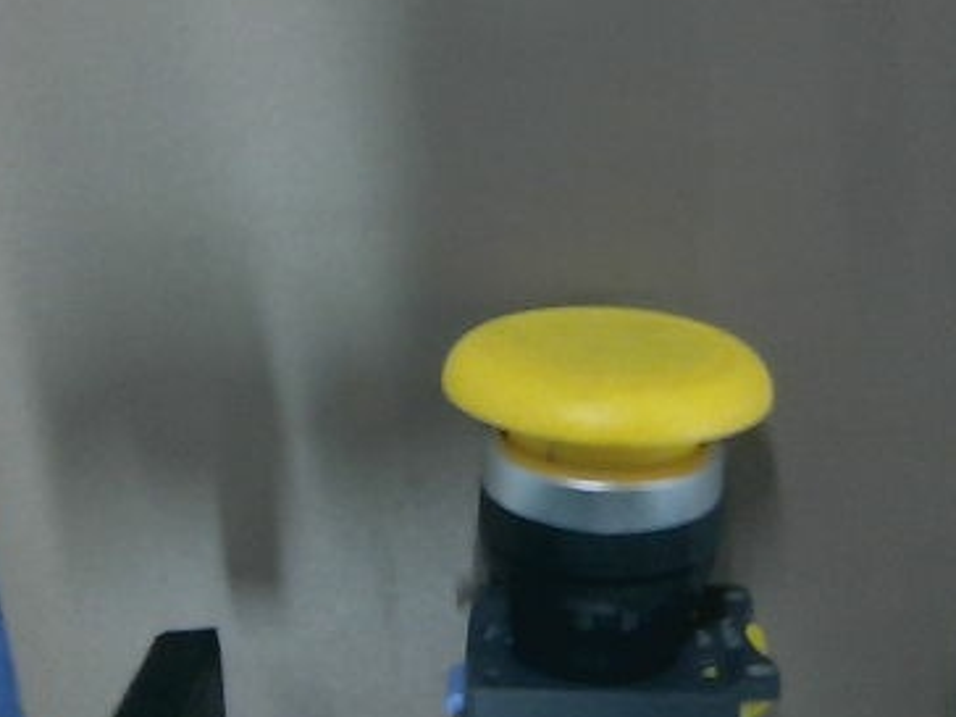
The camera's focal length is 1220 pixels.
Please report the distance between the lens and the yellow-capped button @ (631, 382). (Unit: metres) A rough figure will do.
~0.14 metres
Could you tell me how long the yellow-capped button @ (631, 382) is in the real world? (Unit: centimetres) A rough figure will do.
~4 centimetres
